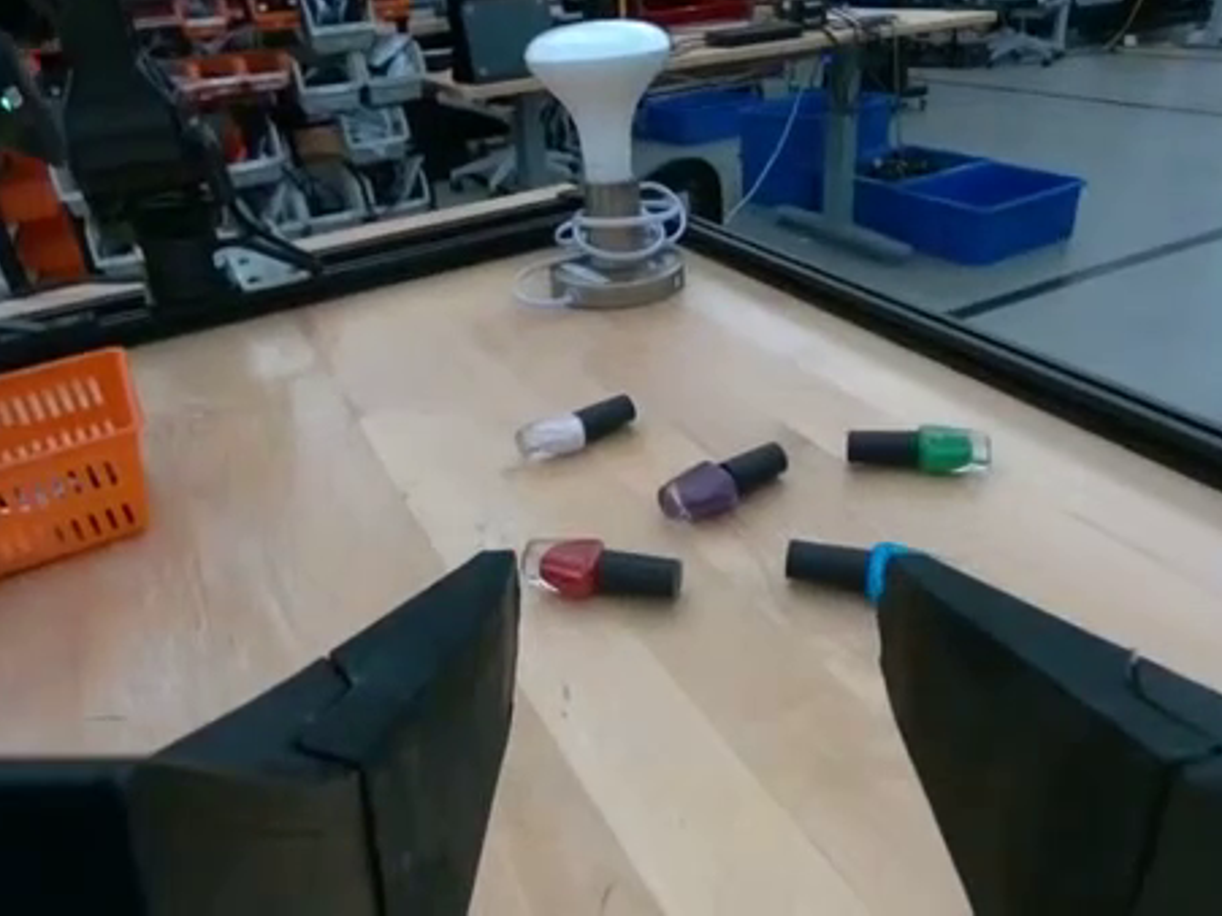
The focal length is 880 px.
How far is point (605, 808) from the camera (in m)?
0.26
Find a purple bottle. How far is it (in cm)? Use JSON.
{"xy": [703, 494], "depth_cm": 37.5}
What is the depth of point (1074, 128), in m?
4.32
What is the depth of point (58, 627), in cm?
35.1
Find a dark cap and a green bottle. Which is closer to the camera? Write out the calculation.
Dark cap: pixel (632, 575), depth ≈ 33.3 cm
Green bottle: pixel (938, 451), depth ≈ 39.0 cm
Compare the depths: 33.3 < 39.0
Answer: dark cap
